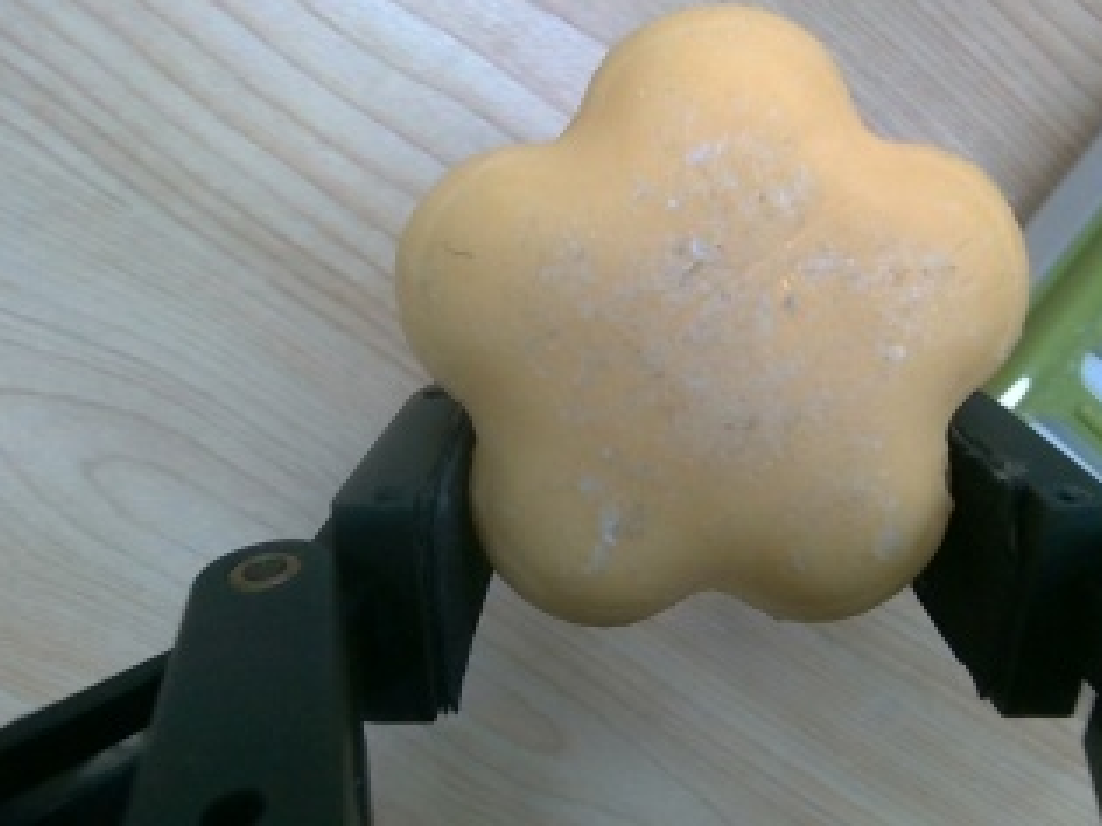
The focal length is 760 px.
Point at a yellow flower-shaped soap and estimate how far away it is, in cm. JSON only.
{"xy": [715, 320], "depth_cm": 6.8}
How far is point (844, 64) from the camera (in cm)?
14.2
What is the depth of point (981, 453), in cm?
7.7
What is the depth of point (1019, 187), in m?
0.15
